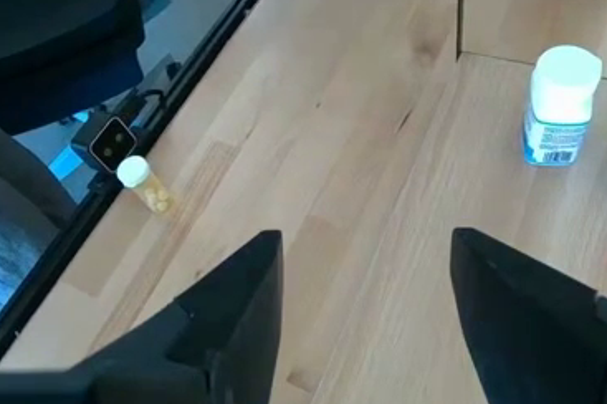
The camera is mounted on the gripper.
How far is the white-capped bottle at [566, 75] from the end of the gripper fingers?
28.5 cm
